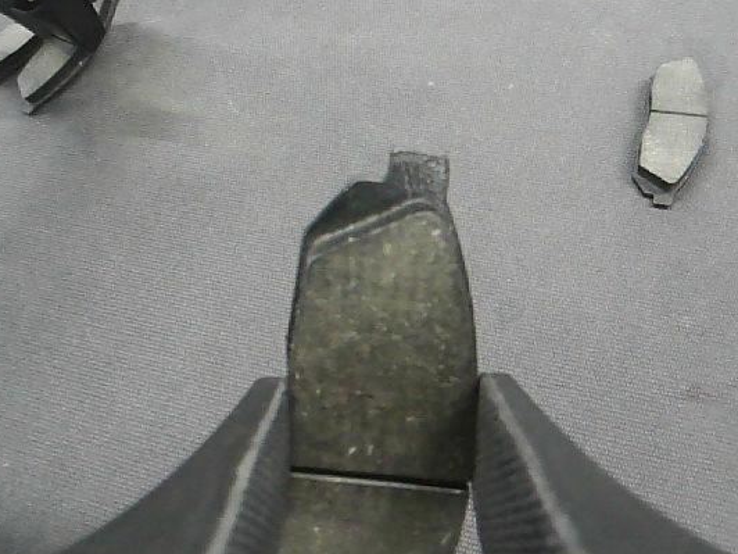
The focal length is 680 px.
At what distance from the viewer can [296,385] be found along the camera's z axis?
0.120m

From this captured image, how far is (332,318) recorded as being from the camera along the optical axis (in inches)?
4.66

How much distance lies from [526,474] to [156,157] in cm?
43.3

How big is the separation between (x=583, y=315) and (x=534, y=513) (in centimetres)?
29.9

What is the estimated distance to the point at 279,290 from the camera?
0.408 meters

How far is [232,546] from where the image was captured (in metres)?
0.074

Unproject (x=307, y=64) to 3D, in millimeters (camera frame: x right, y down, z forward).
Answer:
(-45, -156, 500)

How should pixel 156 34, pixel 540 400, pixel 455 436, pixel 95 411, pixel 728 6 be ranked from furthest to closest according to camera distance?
pixel 156 34
pixel 728 6
pixel 95 411
pixel 540 400
pixel 455 436

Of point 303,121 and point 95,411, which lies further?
point 303,121

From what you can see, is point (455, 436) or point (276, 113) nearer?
point (455, 436)

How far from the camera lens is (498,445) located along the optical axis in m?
0.104

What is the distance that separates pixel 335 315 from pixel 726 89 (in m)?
0.410

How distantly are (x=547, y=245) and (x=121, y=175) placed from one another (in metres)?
0.288

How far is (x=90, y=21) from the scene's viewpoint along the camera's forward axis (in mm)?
495

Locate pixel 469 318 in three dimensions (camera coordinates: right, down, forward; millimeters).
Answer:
(18, 7, 122)

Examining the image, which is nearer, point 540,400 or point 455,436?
point 455,436

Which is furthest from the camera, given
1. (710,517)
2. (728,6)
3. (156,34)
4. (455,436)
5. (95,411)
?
(156,34)

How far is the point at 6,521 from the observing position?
368 mm

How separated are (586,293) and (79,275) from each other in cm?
30.7

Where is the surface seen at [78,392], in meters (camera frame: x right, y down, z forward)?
(-0.165, 0.065, 0.397)

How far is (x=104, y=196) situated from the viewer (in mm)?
466

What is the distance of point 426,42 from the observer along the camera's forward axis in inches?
19.41

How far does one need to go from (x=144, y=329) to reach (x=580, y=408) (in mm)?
249
